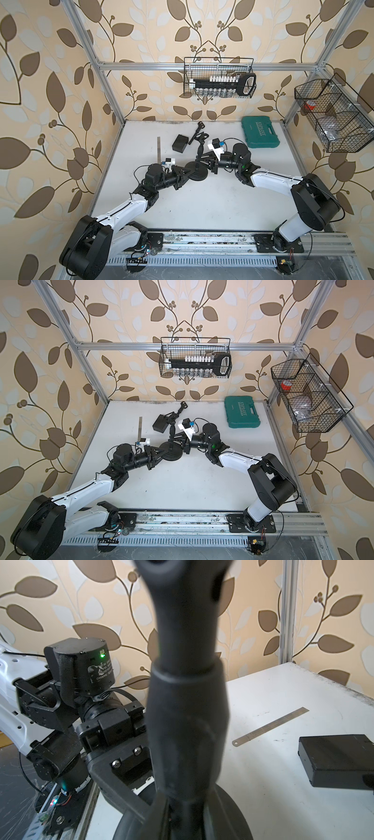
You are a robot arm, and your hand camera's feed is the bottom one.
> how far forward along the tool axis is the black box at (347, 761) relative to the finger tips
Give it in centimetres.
About 12.4 centimetres along the axis.
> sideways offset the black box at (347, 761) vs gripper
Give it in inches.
For the black box at (347, 761): 10.2 inches to the right.
